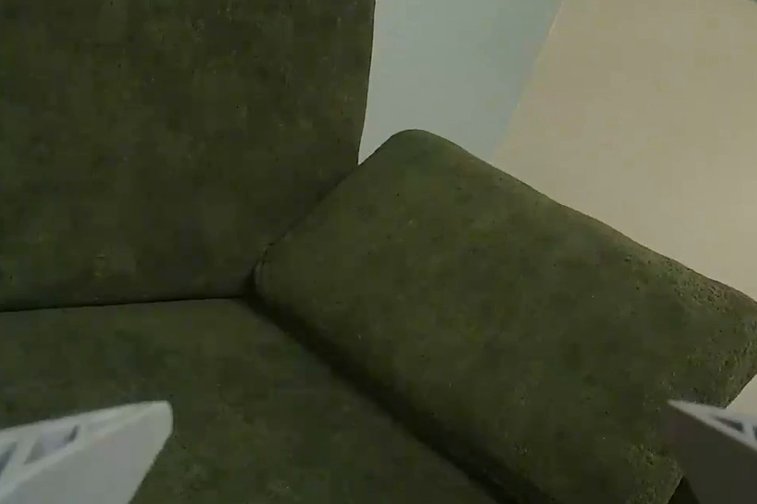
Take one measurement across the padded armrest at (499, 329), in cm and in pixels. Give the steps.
True size ~ 27.5 cm
Edge pixels: (427, 438), (577, 212)
Apparent size = sqrt((577 - 427)**2 + (438 - 212)**2) = 271 px
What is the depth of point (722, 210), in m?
1.611
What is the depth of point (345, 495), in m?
0.616
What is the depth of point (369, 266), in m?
0.768
